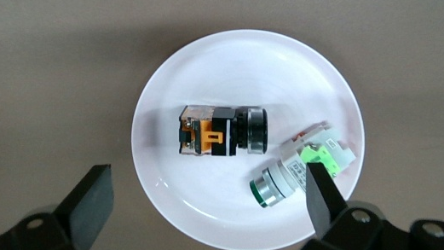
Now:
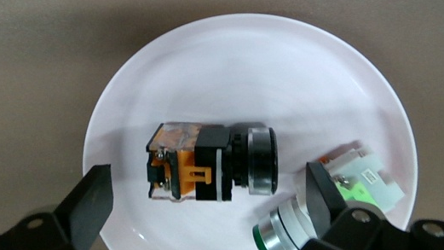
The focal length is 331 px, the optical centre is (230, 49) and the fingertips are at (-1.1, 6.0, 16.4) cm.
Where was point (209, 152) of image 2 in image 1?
[221, 121]
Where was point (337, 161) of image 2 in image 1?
[309, 133]
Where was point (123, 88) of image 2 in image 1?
[160, 80]
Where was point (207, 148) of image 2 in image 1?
[220, 119]
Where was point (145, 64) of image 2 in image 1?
[176, 63]
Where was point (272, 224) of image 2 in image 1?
[263, 178]
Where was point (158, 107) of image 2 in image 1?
[185, 93]
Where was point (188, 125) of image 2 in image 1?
[205, 107]
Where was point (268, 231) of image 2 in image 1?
[261, 182]
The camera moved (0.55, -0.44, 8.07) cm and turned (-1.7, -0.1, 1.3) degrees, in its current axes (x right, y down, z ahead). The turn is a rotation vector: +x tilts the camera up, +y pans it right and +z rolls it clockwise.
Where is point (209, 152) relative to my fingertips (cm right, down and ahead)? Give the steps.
Same point in image 1: (221, 121)
Lens distortion: small
Without the rotation = (221, 121) rotated by (1.7, 0.1, -1.3) degrees = (223, 111)
Disparity in y = 111 - 152 = -41 px
Pixels from centre = 111 - 49 = 62 px
Depth = (focal length · move down - pixels from centre · move ahead) / disparity = (331 · (-0.44) - 62 · 8.07) / (-41) = (-145.64 - 500.34) / (-41) = -645.98 / (-41) = 15.8 cm
Right of the camera = (x - centre x) · depth / focal length = (209 - 230) · 15.8 / 331 = -1.0 cm
Down from the camera = (y - centre y) · depth / focal length = (152 - 49) · 15.8 / 331 = 4.9 cm
From the fingertips = (right, down, depth) - fingertips = (-1.0, 4.9, 15.8) - (-1.1, 6.0, 16.4) = (0.1, -1.1, -0.6) cm
Would the fingertips close on that exact spot? maybe
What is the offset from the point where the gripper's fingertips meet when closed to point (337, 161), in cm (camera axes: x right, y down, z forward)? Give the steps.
Same point in image 1: (309, 133)
Lens distortion: small
Without the rotation = (309, 133) rotated by (1.7, 0.1, -1.3) degrees = (311, 121)
Disparity in y = 121 - 161 = -40 px
Pixels from centre = 121 - 49 = 72 px
Depth = (focal length · move down - pixels from centre · move ahead) / disparity = (331 · (-0.44) - 72 · 8.07) / (-40) = (-145.64 - 581.04) / (-40) = -726.68 / (-40) = 18.2 cm
Right of the camera = (x - centre x) · depth / focal length = (337 - 230) · 18.2 / 331 = 5.9 cm
Down from the camera = (y - centre y) · depth / focal length = (161 - 49) · 18.2 / 331 = 6.2 cm
From the fingertips = (right, down, depth) - fingertips = (5.9, 6.2, 18.2) - (-1.1, 6.0, 16.4) = (7.0, 0.2, 1.8) cm
Would the fingertips close on that exact spot? no
